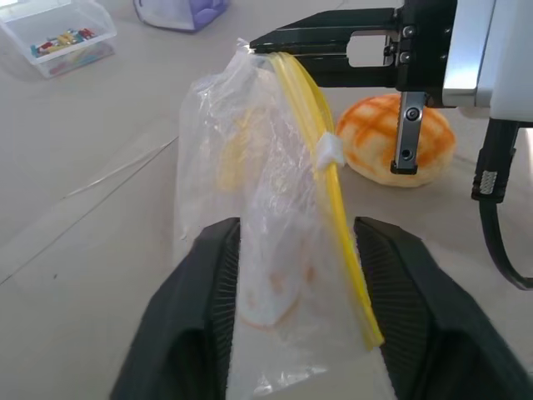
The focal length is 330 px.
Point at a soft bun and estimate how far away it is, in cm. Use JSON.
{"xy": [367, 137], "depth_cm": 24.6}
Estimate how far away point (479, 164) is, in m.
0.124
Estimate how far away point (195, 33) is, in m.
0.420
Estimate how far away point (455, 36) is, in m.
0.112
